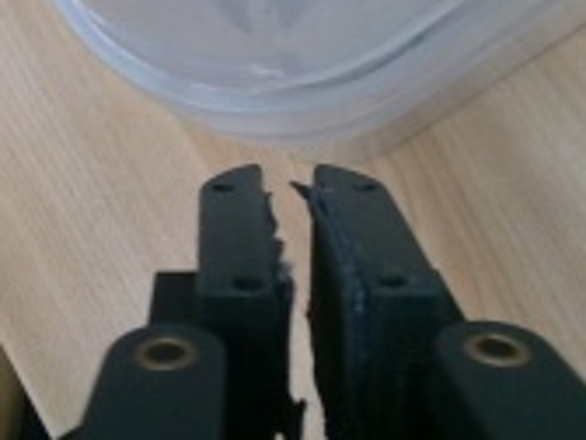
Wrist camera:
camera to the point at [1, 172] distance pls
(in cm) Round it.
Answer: Approximately 23cm.
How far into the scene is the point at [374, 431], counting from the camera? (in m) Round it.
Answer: Roughly 0.08m.
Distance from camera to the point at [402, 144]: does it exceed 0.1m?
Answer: yep
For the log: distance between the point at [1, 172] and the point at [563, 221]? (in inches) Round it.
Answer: It comes to 6in.
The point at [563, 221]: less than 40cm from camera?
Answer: yep
